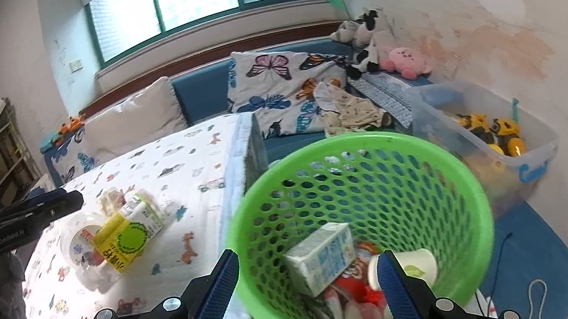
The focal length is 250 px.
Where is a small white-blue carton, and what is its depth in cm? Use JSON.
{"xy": [322, 256], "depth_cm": 32.6}
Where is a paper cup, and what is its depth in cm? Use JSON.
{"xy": [414, 265], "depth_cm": 30.9}
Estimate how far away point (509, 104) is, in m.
0.551
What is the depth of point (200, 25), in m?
1.462
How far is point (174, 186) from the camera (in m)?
0.385
